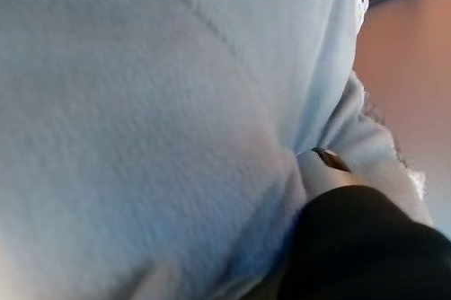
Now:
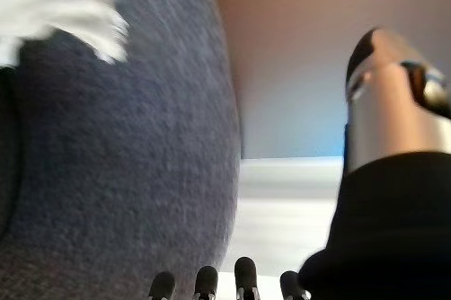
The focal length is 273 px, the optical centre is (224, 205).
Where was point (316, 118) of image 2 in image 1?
out of view
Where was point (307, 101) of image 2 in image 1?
out of view
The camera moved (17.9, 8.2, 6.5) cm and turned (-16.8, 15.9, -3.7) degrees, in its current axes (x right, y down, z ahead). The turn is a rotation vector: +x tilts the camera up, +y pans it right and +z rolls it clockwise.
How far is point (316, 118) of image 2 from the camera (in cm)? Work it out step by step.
In image 1: out of view, so can't triangulate
Depth by eye ≈ 59.2 cm
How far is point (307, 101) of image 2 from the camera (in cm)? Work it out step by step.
In image 1: out of view, so can't triangulate
Depth by eye ≈ 59.1 cm
